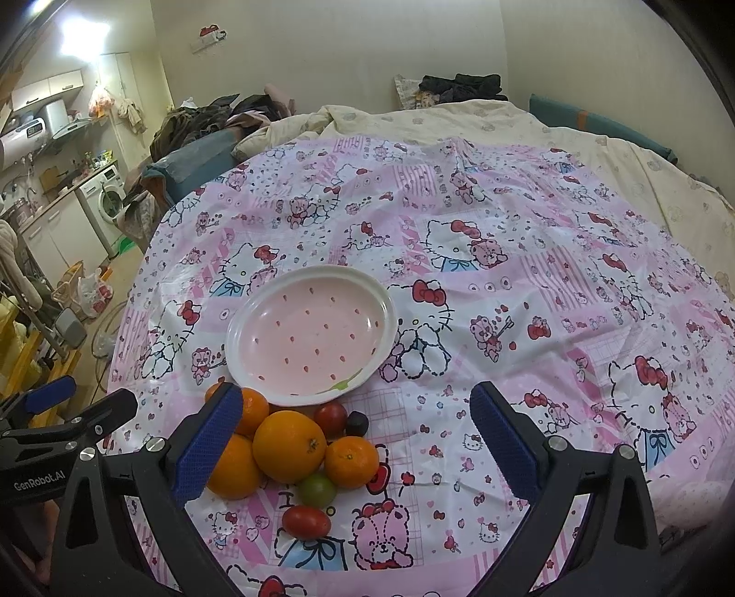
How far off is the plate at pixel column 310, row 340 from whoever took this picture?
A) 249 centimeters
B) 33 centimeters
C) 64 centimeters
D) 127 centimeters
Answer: B
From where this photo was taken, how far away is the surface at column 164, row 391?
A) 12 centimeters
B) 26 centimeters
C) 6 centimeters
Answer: B
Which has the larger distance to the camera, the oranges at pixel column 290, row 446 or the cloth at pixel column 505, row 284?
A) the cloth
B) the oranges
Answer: A
